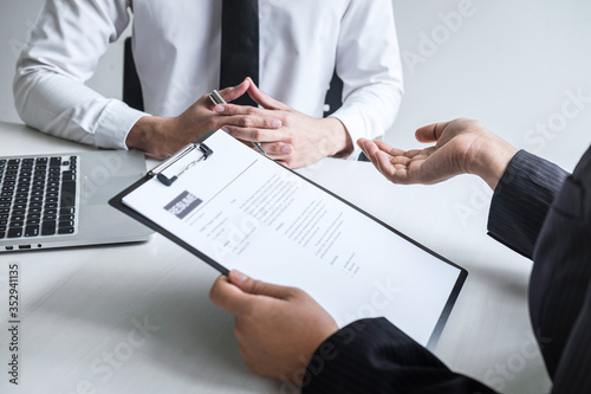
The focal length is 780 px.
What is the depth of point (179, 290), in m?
0.690
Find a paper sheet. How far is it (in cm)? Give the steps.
Position in the image: (298, 238)
Endpoints: (151, 179), (445, 304)
Apparent size = sqrt((445 - 151)**2 + (304 - 179)**2) = 319 px
Physical size ~ 27.3 cm
Depth = focal length * physical size / apparent size = 780 * 27.3 / 319 = 66.8 cm
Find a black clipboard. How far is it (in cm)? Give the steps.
Position in the image: (222, 269)
Endpoints: (134, 183), (460, 286)
Apparent size = sqrt((460 - 134)**2 + (286 - 183)**2) = 342 px
Physical size ~ 26.8 cm
Depth = focal length * physical size / apparent size = 780 * 26.8 / 342 = 61.1 cm
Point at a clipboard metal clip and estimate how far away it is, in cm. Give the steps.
Position in the image: (187, 168)
Endpoints: (158, 180), (209, 148)
Apparent size = sqrt((209 - 158)**2 + (180 - 148)**2) = 60 px
Physical size ~ 5.2 cm
Depth = focal length * physical size / apparent size = 780 * 5.2 / 60 = 67.6 cm
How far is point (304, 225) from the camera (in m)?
0.680
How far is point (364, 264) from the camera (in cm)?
67.4
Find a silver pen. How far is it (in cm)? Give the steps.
Position in the image: (222, 101)
Endpoints: (212, 91), (265, 155)
Apparent size = sqrt((265 - 212)**2 + (155 - 91)**2) = 83 px
Physical size ~ 9.6 cm
Depth = focal length * physical size / apparent size = 780 * 9.6 / 83 = 90.2 cm
